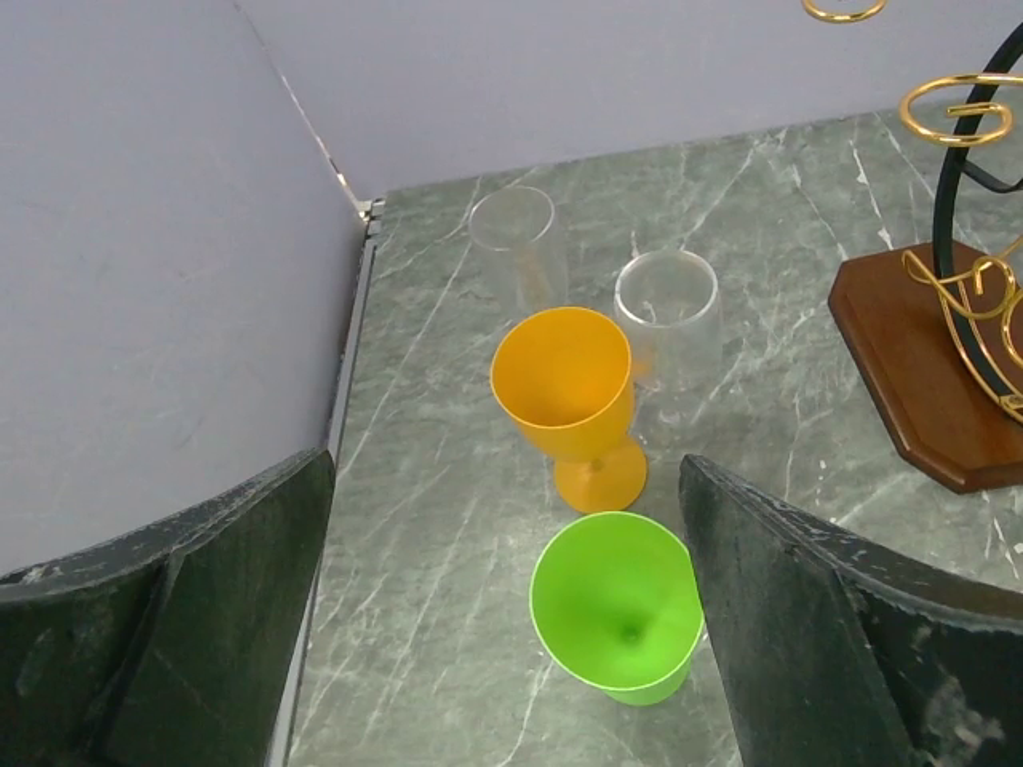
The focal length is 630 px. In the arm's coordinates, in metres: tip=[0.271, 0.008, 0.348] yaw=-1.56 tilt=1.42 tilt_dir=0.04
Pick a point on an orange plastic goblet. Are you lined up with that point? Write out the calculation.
Orange plastic goblet: pixel (563, 392)
Going straight down, the gripper lands at: (607, 646)
Error right in the image ≈ -0.017 m
Error up in the image ≈ 0.162 m
Image right, in the arm's axes = (cos(yaw), sin(yaw)) = (cos(-1.56), sin(-1.56)) = (0.011, -1.000)
Image up, in the arm's axes = (-sin(yaw), cos(yaw)) = (1.000, 0.011)
Move = error right × image right + error up × image up = -0.017 × (0.011, -1.000) + 0.162 × (1.000, 0.011) = (0.162, 0.019) m
New position = tip + move = (0.271, 0.008) + (0.162, 0.019) = (0.433, 0.027) m
Distance to move = √(0.162² + 0.019²) = 0.163 m
Lined up (within 0.02 m)? 0.163 ≥ 0.02, so no
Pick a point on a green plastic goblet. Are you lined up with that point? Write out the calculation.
Green plastic goblet: pixel (616, 608)
Going straight down, the gripper lands at: (607, 646)
Error right in the image ≈ 0.007 m
Error up in the image ≈ 0.022 m
Image right, in the arm's axes = (cos(yaw), sin(yaw)) = (cos(-1.56), sin(-1.56)) = (0.011, -1.000)
Image up, in the arm's axes = (-sin(yaw), cos(yaw)) = (1.000, 0.011)
Move = error right × image right + error up × image up = 0.007 × (0.011, -1.000) + 0.022 × (1.000, 0.011) = (0.022, -0.007) m
New position = tip + move = (0.271, 0.008) + (0.022, -0.007) = (0.293, 0.001) m
Distance to move = √(0.022² + (-0.007)²) = 0.023 m
Lined up (within 0.02 m)? 0.023 ≥ 0.02, so no
